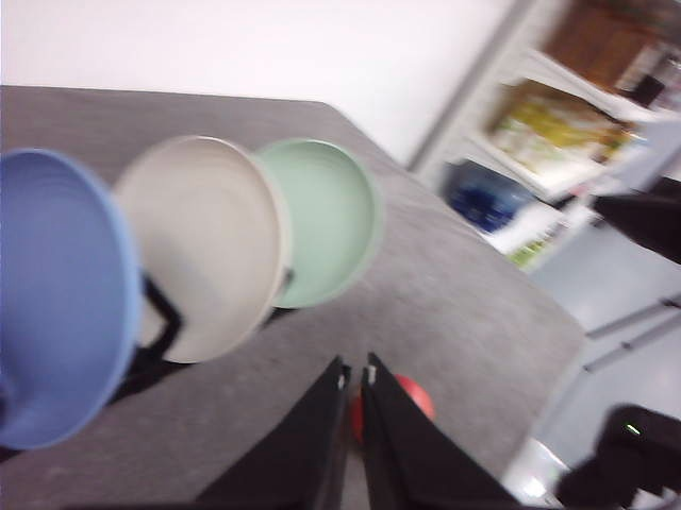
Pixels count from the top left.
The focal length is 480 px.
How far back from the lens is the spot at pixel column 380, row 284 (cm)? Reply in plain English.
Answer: Along the camera's viewing axis, the spot at pixel column 380, row 284 is 72.7 centimetres out.
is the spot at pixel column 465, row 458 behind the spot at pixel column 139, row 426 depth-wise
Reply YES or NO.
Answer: NO
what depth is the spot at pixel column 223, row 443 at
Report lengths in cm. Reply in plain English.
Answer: Seen from the camera, the spot at pixel column 223, row 443 lies at a depth of 42.9 centimetres.
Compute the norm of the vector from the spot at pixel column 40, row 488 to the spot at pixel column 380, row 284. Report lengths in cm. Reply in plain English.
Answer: Taking depth into account, the spot at pixel column 40, row 488 and the spot at pixel column 380, row 284 are 47.9 centimetres apart.
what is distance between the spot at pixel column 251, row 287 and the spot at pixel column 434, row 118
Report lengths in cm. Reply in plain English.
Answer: The real-world distance between the spot at pixel column 251, row 287 and the spot at pixel column 434, row 118 is approximately 148.3 centimetres.
